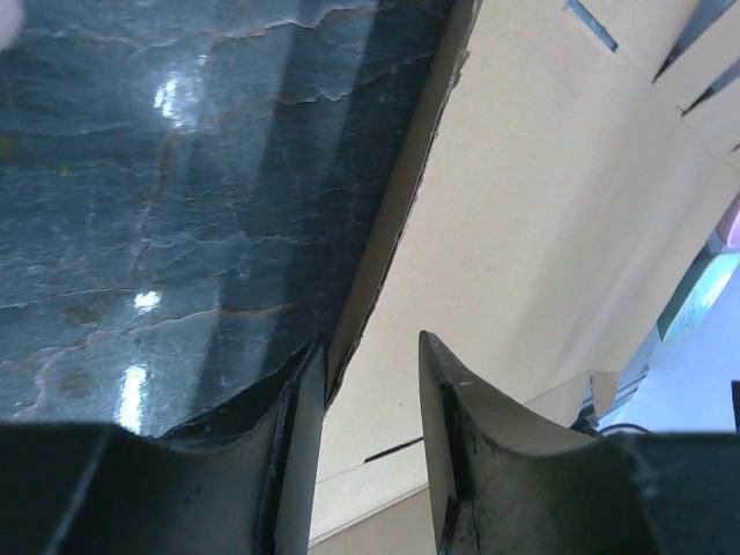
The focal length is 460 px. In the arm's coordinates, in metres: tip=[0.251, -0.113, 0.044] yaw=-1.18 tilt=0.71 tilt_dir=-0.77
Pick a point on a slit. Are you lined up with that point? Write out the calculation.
Slit: at (605, 37)
Going straight down, the gripper lands at: (310, 282)
Gap right in the image ≈ 0.167 m
Gap up in the image ≈ 0.071 m
Image right, in the arm's axes = (cos(yaw), sin(yaw)) = (cos(-1.18), sin(-1.18)) = (0.381, -0.925)
Image up, in the arm's axes = (-sin(yaw), cos(yaw)) = (0.925, 0.381)
Move = gap right × image right + gap up × image up = 0.167 × (0.381, -0.925) + 0.071 × (0.925, 0.381) = (0.129, -0.127) m
New position = tip + move = (0.251, -0.113) + (0.129, -0.127) = (0.380, -0.240) m
Length of the move = √(0.129² + (-0.127)²) = 0.181 m
Lined up (within 0.02 m)? 0.181 ≥ 0.02, so no
